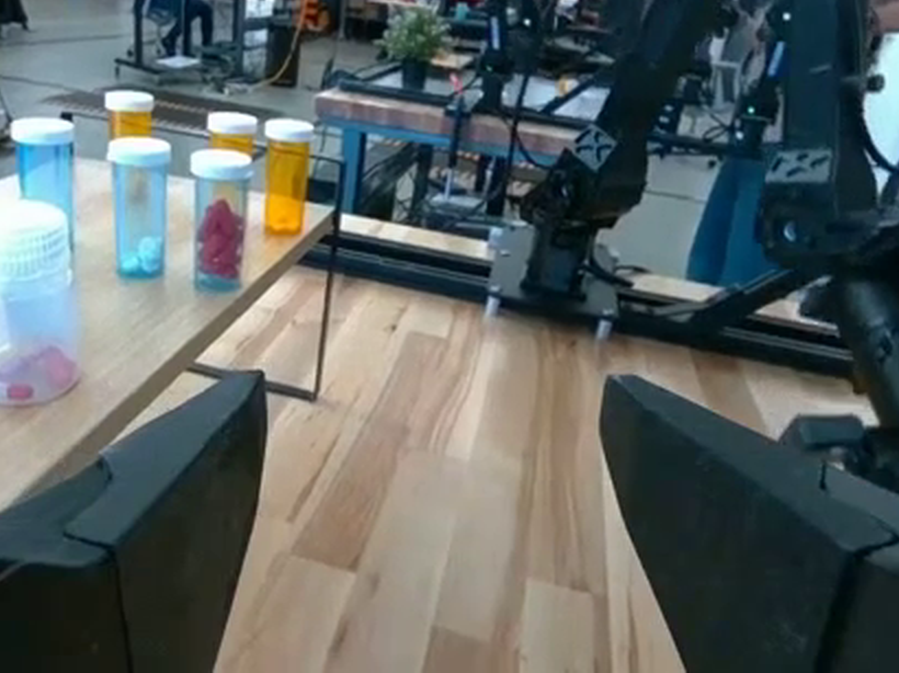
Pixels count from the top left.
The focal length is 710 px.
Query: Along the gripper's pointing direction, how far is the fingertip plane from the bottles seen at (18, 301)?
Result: Something like 11.8 centimeters.
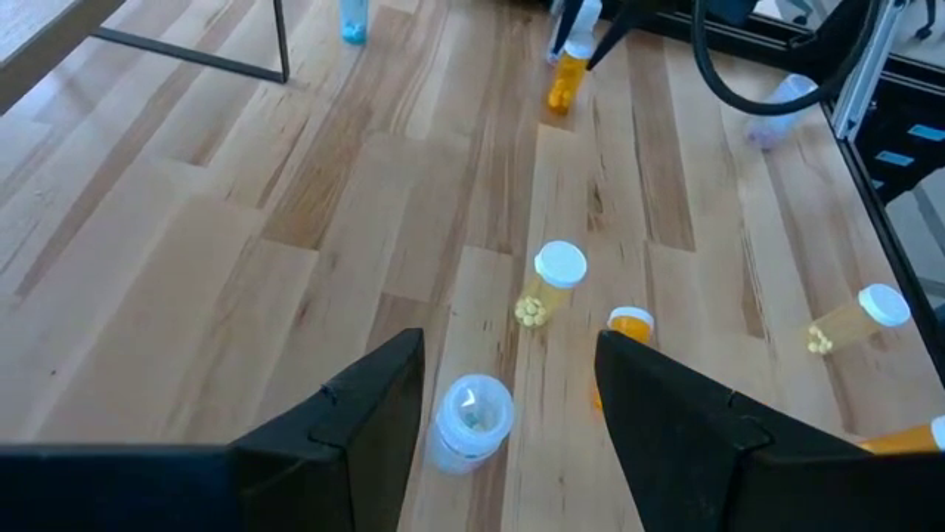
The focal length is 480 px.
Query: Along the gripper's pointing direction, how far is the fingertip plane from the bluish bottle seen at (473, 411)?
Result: Something like 8.1 centimeters.
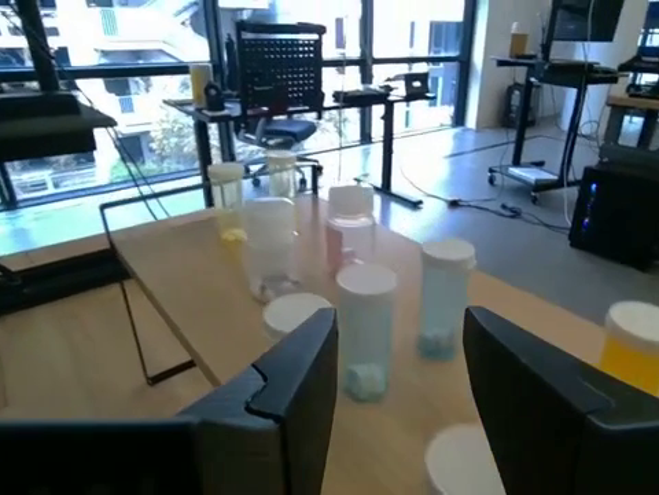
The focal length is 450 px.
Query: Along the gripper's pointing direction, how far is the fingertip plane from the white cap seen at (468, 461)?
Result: Something like 4.5 centimeters.
